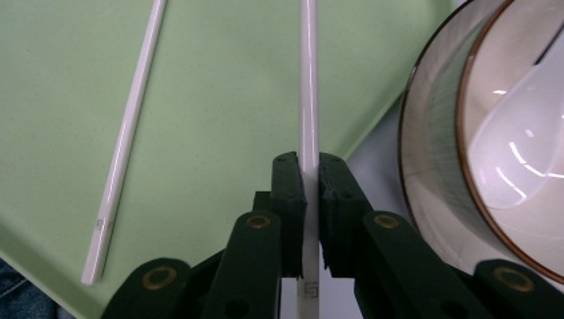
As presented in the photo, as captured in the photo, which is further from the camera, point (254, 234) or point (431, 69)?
point (431, 69)

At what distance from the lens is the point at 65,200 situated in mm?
155

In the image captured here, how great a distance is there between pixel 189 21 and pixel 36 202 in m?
0.129

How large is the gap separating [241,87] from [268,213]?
104 millimetres

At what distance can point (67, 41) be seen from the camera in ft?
0.517

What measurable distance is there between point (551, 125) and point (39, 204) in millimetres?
258

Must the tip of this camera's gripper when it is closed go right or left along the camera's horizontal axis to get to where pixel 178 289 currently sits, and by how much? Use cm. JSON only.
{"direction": "left", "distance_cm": 2.8}

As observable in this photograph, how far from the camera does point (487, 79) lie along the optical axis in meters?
0.122

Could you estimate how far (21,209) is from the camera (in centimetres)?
15.4

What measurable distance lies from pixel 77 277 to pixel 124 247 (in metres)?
0.029

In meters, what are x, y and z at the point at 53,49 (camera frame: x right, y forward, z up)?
(-0.125, 0.157, 0.061)

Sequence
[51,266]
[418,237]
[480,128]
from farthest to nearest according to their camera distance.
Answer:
[51,266]
[480,128]
[418,237]

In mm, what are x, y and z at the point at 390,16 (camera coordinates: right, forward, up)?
(63, 165, 82)

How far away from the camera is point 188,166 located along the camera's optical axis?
157mm

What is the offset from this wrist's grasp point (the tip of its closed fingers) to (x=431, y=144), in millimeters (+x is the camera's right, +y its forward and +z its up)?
(53, 6, 15)

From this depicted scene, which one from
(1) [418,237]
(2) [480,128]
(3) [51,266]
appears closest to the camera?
(1) [418,237]

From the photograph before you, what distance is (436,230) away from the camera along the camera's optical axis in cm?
14.0

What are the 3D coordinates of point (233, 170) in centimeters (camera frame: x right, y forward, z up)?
(-2.6, 15.8, -0.6)

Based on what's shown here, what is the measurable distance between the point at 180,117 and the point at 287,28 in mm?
78

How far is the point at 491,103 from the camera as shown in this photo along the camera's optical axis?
129mm

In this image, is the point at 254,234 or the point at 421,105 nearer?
the point at 254,234

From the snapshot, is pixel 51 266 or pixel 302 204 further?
pixel 51 266

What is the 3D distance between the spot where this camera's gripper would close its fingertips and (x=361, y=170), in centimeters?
6.2

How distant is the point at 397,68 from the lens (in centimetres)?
16.2

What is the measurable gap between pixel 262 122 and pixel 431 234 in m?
0.102

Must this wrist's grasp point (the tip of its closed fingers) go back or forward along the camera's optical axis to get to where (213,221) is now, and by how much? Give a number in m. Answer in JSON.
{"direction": "forward", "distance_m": 0.044}

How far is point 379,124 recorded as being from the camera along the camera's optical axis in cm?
16.4
